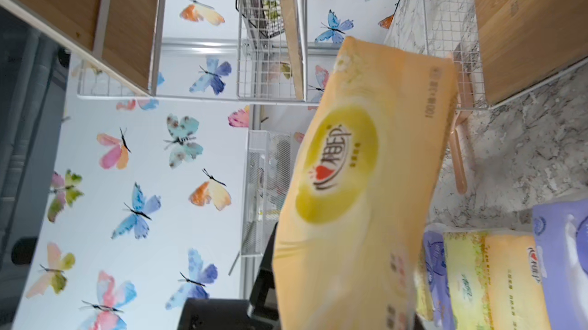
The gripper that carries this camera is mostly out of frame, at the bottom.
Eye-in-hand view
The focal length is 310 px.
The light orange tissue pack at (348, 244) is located 36 mm from the end effector's fingertips.
